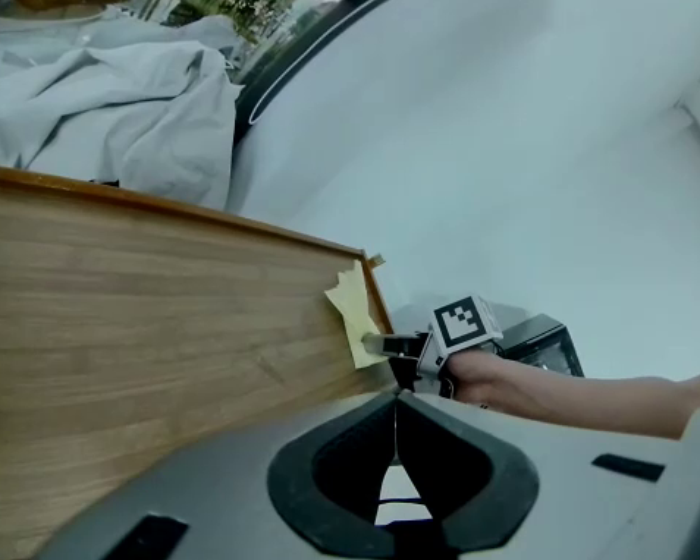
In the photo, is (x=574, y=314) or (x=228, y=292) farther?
(x=574, y=314)

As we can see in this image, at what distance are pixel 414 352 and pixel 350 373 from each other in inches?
3.90

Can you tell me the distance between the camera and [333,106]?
352 mm

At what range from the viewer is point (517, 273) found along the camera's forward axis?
937 mm

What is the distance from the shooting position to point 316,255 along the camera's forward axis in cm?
36.2

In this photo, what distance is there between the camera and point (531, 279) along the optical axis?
2.937 ft

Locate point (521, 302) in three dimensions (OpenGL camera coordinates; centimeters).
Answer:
(88.6, -11.6, -93.6)

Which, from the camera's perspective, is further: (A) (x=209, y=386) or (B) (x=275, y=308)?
(B) (x=275, y=308)

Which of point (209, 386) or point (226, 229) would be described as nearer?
point (209, 386)

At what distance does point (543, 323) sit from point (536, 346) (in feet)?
0.615

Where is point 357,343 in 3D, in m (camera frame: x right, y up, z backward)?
(0.010, -0.100, -0.338)

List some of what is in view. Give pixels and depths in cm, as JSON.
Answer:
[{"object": "cloth", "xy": [352, 314], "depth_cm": 35.1}]

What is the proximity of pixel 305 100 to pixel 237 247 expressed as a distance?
348 mm

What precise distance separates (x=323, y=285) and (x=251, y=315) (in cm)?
13.2

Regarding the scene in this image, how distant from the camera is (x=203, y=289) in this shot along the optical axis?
0.687 ft

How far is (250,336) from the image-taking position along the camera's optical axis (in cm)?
22.7

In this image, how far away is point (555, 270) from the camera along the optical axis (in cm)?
82.0

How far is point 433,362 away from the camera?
242 mm
